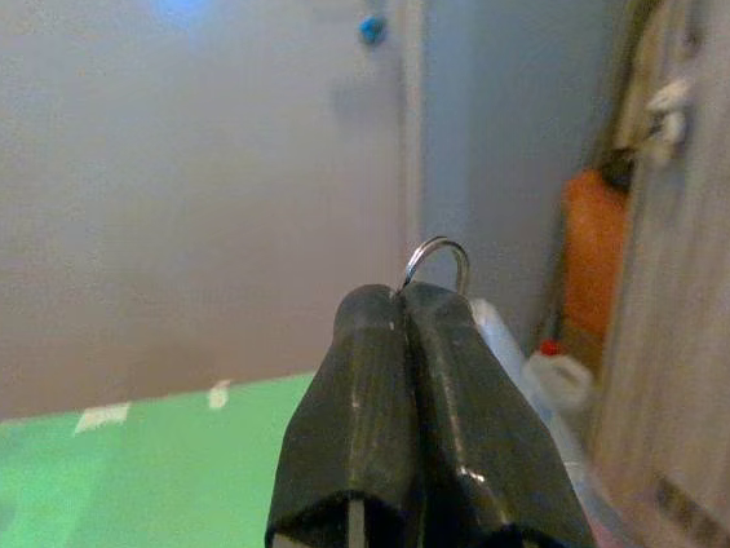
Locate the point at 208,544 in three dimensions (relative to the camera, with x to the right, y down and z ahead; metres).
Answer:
(-0.120, 0.207, 0.402)

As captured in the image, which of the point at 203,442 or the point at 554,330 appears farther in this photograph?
the point at 554,330

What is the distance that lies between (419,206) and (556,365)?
43.1 centimetres

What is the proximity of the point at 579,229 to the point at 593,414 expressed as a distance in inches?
13.67

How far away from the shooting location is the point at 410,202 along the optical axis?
1022 millimetres

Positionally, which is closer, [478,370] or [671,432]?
[478,370]

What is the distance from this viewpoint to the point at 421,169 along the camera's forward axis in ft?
3.285

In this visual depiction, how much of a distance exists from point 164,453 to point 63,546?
111mm

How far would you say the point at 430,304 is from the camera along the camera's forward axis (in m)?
0.088

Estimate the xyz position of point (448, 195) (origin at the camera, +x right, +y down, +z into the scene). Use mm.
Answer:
(166, -154, 1043)

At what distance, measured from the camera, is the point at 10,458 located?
0.499 m

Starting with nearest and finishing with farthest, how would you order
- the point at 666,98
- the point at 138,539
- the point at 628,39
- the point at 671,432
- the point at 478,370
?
the point at 478,370, the point at 138,539, the point at 666,98, the point at 671,432, the point at 628,39

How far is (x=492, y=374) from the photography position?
2.77 inches

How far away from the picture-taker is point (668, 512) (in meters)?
0.847

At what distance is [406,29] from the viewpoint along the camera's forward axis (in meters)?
0.902

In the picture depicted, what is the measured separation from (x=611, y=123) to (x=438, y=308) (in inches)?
43.82

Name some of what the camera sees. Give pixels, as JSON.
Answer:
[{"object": "grey door", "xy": [175, 146]}, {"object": "key ring", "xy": [439, 260]}]

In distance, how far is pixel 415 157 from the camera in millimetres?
988
